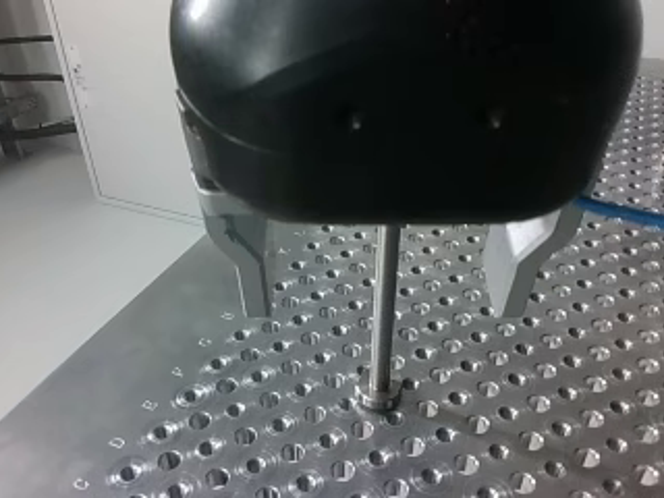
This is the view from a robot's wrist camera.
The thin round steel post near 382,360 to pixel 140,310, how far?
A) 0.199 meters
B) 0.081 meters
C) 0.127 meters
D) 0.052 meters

C

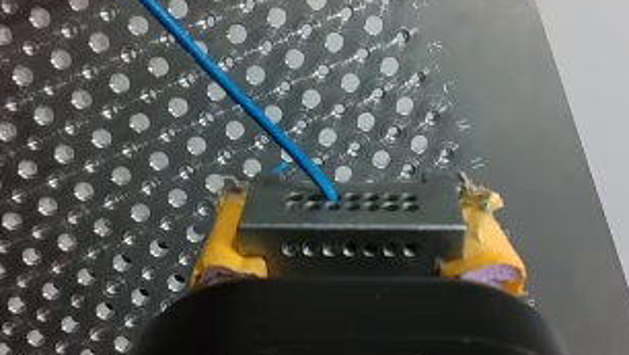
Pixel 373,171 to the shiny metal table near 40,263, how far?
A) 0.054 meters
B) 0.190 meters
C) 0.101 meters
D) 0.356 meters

B

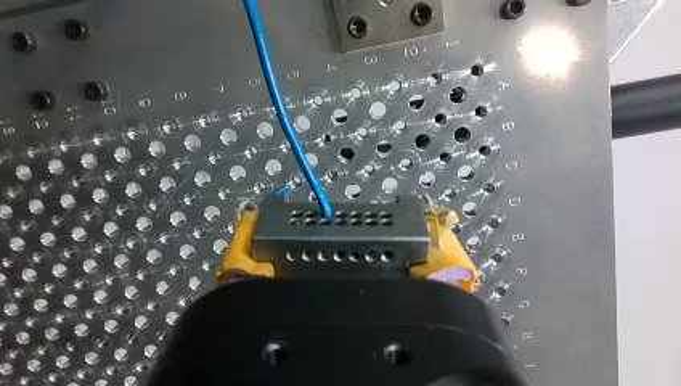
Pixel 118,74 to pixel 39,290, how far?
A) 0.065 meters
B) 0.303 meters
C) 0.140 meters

C

